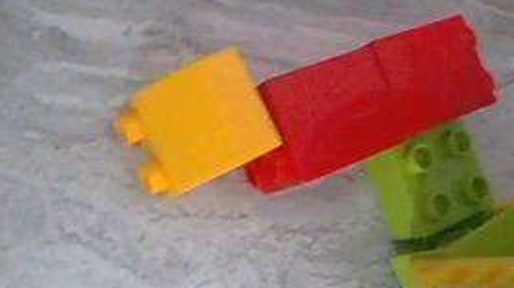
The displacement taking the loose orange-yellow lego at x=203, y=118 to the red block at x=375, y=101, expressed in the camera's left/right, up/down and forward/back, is 5.0 centimeters right, 0.4 centimeters up and 2.4 centimeters forward.
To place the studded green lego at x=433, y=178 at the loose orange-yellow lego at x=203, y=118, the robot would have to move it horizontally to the left in the image.
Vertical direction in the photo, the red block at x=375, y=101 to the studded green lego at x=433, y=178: down.
